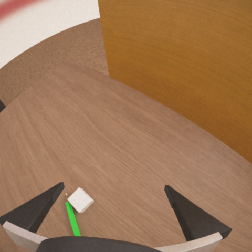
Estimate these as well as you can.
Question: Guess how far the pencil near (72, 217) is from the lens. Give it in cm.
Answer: ~17.5 cm

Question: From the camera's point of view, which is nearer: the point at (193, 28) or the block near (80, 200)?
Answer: the block near (80, 200)

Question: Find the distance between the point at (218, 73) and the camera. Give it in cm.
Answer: ~32.4 cm

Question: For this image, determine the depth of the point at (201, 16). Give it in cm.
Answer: ~23.9 cm

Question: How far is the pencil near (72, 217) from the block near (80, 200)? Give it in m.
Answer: ~0.037 m

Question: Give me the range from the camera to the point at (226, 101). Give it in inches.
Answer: ~14.2 in

